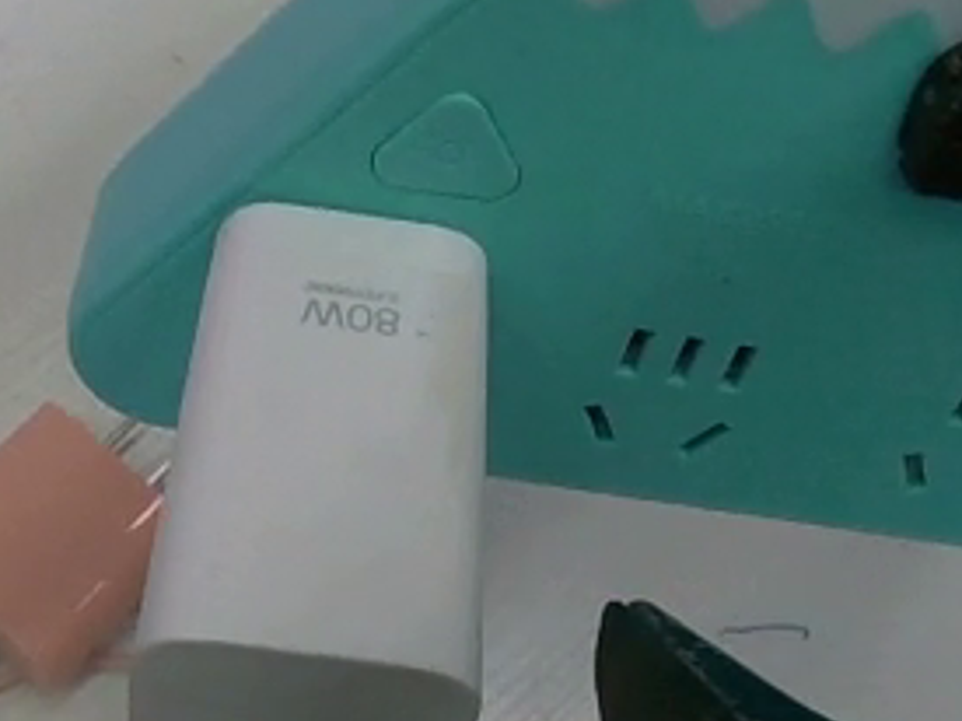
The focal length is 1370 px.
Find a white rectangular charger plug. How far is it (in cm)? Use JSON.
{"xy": [320, 533], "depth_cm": 12.4}
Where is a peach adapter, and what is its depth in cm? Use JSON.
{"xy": [33, 579], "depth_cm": 26.2}
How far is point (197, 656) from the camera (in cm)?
11.9
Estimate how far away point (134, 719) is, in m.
0.128
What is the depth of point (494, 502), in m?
0.320
